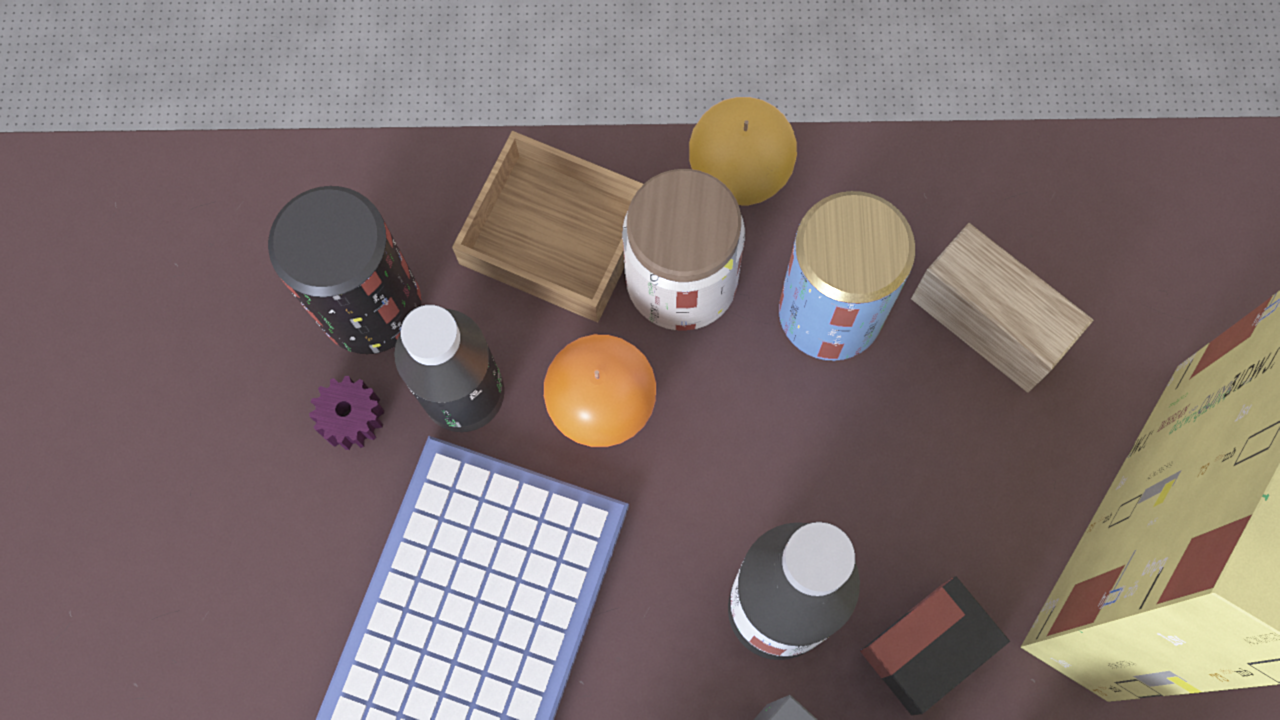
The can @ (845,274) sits 73.7 cm from the camera.
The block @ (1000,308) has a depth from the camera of 79.7 cm.
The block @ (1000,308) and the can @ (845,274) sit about 11.9 cm from each other.
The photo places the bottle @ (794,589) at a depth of 60.7 cm.
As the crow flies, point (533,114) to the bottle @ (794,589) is 139.5 cm.
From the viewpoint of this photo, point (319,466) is 83.8 cm away.
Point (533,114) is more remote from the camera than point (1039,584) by 109.9 cm.
